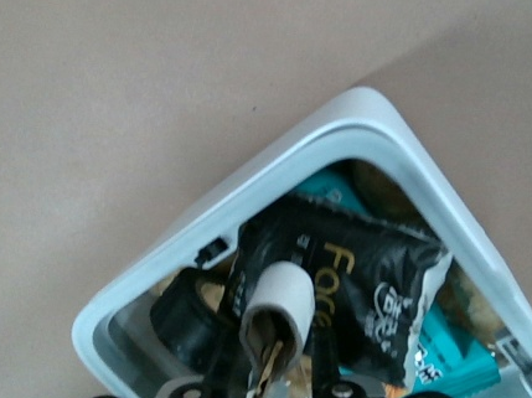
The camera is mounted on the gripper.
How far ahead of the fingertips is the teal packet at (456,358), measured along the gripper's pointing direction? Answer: Roughly 1.7 cm
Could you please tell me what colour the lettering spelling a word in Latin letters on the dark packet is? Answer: The lettering is gold.
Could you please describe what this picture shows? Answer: A pale, round-cornered container holding several packets and other items sits on a plain beige surface, with a white tube in front of it near the bottom of the view.
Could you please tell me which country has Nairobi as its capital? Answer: Kenya
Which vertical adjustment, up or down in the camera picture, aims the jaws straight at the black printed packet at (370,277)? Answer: Up
